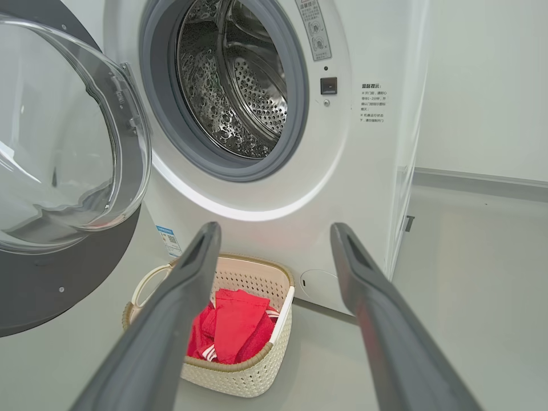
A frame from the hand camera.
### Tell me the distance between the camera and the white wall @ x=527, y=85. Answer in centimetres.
Roughly 70.2 cm.

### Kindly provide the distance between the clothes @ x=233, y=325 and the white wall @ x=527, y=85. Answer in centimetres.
88.6 cm or so.

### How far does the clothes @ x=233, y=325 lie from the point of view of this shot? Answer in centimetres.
Looks like 47.8 cm.

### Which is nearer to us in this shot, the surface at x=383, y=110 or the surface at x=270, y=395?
The closer one is the surface at x=383, y=110.

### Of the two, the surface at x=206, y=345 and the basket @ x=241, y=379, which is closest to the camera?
I'd say the basket @ x=241, y=379.

